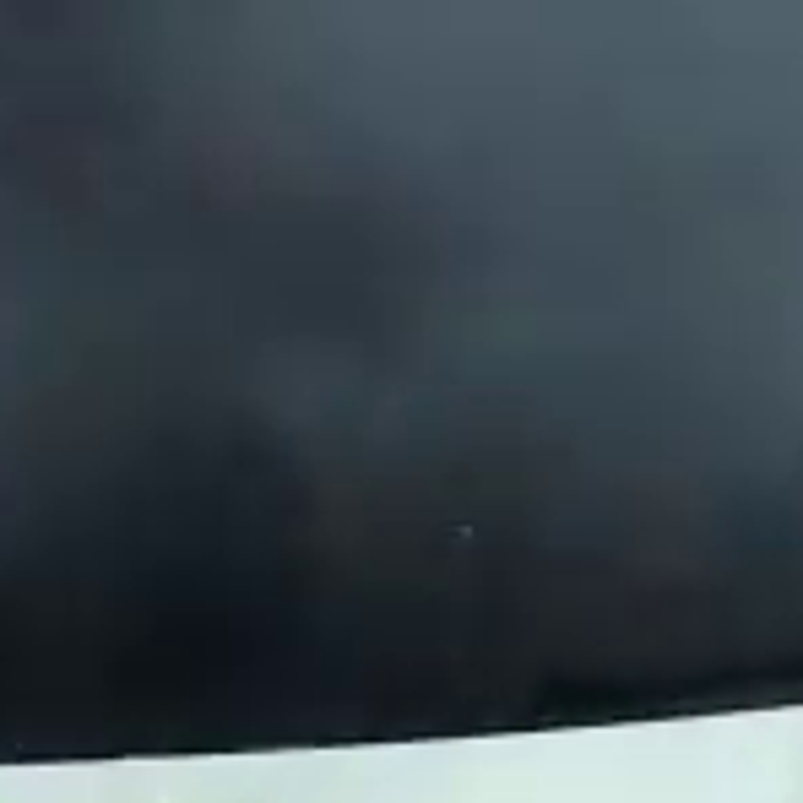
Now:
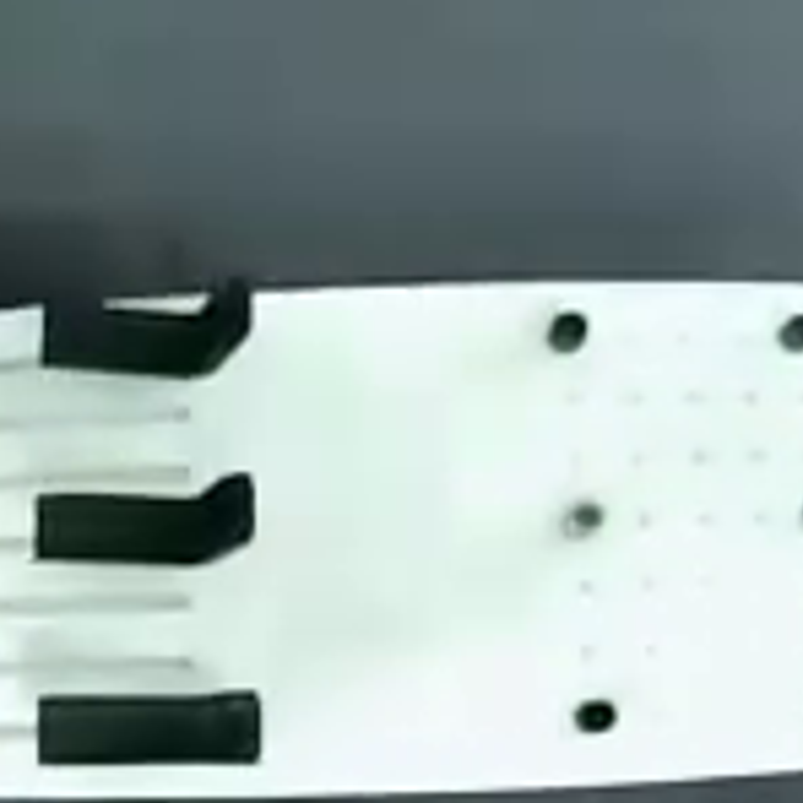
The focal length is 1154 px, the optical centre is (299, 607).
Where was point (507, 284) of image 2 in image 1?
[106, 758]
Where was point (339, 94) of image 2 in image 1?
out of view
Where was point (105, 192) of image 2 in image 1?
out of view
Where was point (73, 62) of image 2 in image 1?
out of view
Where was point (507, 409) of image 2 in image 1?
out of view
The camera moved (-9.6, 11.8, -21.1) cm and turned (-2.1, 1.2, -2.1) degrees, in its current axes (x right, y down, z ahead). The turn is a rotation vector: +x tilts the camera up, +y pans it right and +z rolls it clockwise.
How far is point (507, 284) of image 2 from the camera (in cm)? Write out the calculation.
Match in image 1: (106, 758)
Lens distortion: too large to triangulate
Depth by eye: about 35.9 cm
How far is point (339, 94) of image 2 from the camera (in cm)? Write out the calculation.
Match in image 1: out of view, so can't triangulate
Depth by eye: about 37.9 cm
